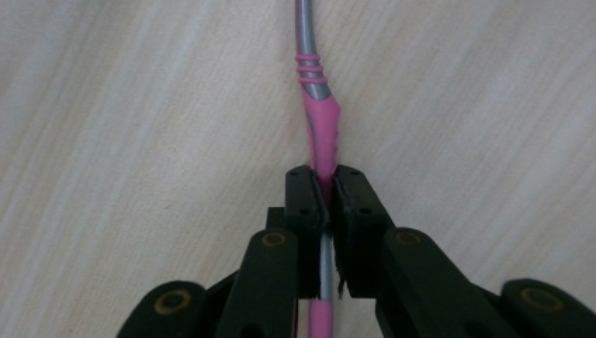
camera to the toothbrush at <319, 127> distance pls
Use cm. It's 8.5 cm away.
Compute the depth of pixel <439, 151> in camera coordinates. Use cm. I'd say 10.9 cm.
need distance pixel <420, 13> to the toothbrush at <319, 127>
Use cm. Just about 5.5 cm.
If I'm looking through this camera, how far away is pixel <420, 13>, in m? The camera is 0.100 m from pixel <420, 13>.
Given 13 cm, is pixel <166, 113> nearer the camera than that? yes
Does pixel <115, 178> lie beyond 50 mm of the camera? yes
